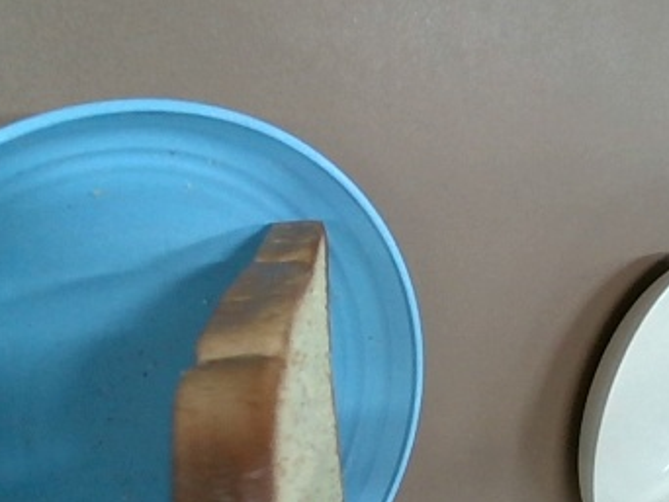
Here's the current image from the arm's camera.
The spot at (141, 36) or the spot at (427, 239), farther from camera?
Answer:
spot at (427, 239)
Where along the depth axis is the spot at (427, 147), counting from the camera, in centimetres? No need to be exact. Leave out the unit.
Answer:
31
Which one is closer to the lens, the spot at (376, 86) or the spot at (603, 86), in this image?
Answer:
spot at (376, 86)
What's the depth of the spot at (214, 399) in this frame, in centimetres? No need to be exact. Leave out the unit.
Answer:
13
How far back from the lens is the spot at (609, 0), in centimetres? No need to be exact. Leave out the unit.
Answer:
35
